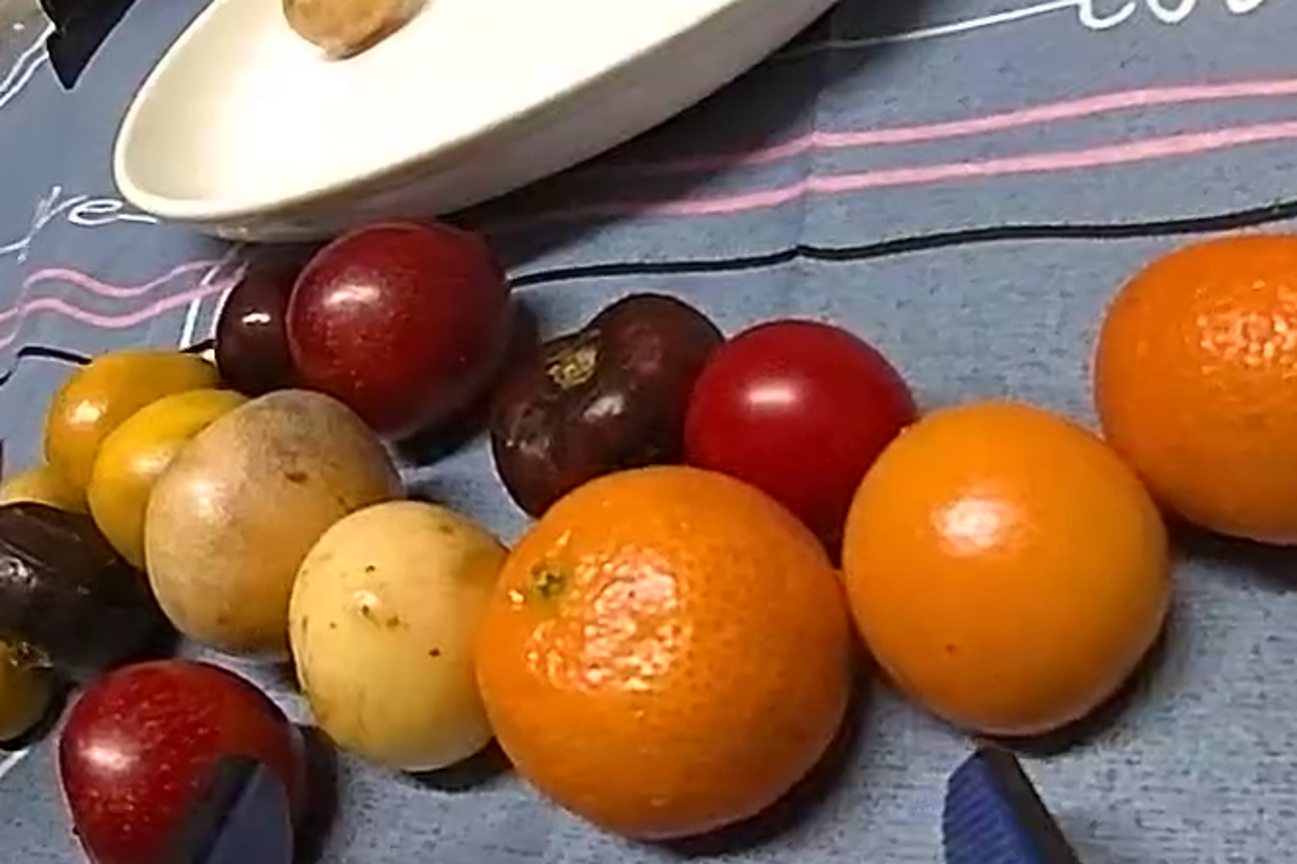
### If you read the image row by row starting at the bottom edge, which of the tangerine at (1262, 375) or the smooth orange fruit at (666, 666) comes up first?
The smooth orange fruit

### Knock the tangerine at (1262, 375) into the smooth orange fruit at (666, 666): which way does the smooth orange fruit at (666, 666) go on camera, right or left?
Left

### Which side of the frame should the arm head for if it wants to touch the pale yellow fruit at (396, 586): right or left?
Left

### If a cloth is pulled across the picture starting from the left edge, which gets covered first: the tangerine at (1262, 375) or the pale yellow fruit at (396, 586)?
The pale yellow fruit

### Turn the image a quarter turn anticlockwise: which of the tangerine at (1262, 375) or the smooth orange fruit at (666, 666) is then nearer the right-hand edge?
The smooth orange fruit

